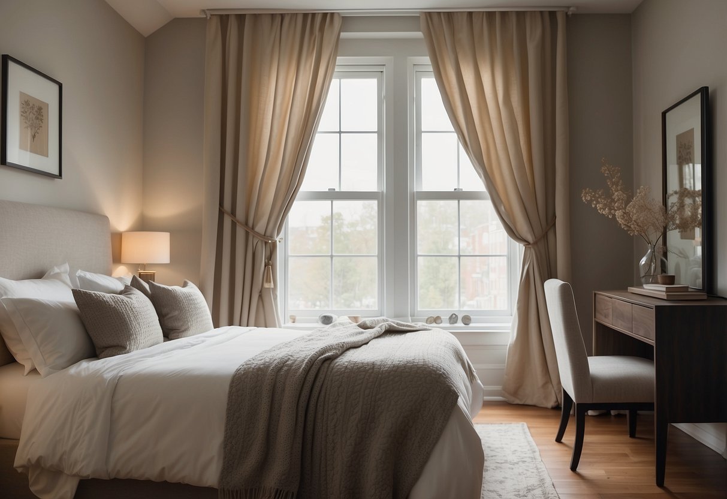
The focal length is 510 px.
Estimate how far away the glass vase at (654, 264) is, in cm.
298.6
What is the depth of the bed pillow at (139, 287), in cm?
275.0
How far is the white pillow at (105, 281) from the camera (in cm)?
279.3
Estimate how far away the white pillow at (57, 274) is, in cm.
272.9
